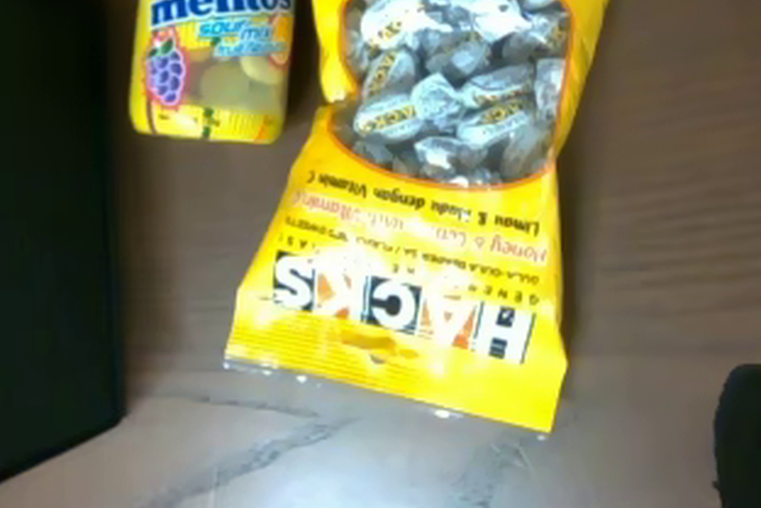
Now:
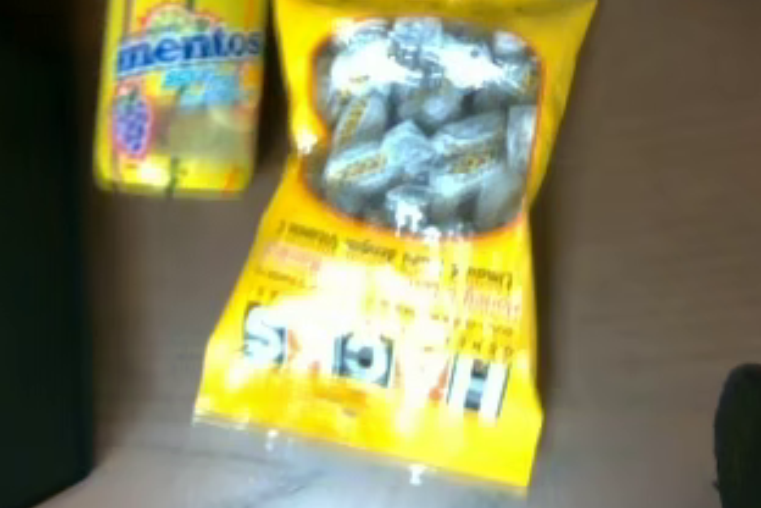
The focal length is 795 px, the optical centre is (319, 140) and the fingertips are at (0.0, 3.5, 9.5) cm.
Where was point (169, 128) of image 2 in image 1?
[202, 79]
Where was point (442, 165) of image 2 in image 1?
[470, 117]
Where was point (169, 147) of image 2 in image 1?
[202, 98]
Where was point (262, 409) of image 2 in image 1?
[291, 355]
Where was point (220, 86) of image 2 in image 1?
[252, 39]
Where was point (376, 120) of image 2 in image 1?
[405, 74]
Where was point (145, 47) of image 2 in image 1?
[179, 0]
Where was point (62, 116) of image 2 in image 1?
[95, 71]
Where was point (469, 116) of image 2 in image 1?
[497, 68]
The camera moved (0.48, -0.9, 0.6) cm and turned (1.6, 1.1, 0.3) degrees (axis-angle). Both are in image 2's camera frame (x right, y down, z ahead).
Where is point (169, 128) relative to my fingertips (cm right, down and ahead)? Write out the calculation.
Match in image 1: (202, 79)
Lens distortion: small
Without the rotation = (202, 79) rotated by (-1.6, -1.1, -0.3) degrees = (186, 102)
Disparity in y = 102 - 128 = -26 px
Pixels from centre = 102 - 140 = -38 px
Depth = (focal length * move down - pixels from centre * move ahead) / disparity = (795 * (-0.9) - (-38) * 0.6) / (-26) = (-715.5 - (-22.8)) / (-26) = -692.7 / (-26) = 26.6 cm
Right of the camera = (x - centre x) * depth / focal length = (169 - 319) * 26.6 / 795 = -5.0 cm
Down from the camera = (y - centre y) * depth / focal length = (128 - 140) * 26.6 / 795 = -0.4 cm
From the fingertips = (right, down, depth) - fingertips = (-5.0, -0.4, 26.6) - (0.0, 3.5, 9.5) = (-5.0, -3.9, 17.1) cm
Between the fingers? no
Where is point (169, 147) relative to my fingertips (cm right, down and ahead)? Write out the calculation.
Match in image 1: (202, 98)
Lens distortion: small
Without the rotation = (202, 98) rotated by (-1.6, -1.1, -0.3) degrees = (186, 121)
Disparity in y = 121 - 147 = -26 px
Pixels from centre = 121 - 140 = -19 px
Depth = (focal length * move down - pixels from centre * move ahead) / disparity = (795 * (-0.9) - (-19) * 0.6) / (-26) = (-715.5 - (-11.4)) / (-26) = -704.1 / (-26) = 27.1 cm
Right of the camera = (x - centre x) * depth / focal length = (169 - 319) * 27.1 / 795 = -5.1 cm
Down from the camera = (y - centre y) * depth / focal length = (147 - 140) * 27.1 / 795 = 0.2 cm
From the fingertips = (right, down, depth) - fingertips = (-5.1, 0.2, 27.1) - (0.0, 3.5, 9.5) = (-5.1, -3.3, 17.6) cm
Between the fingers? no
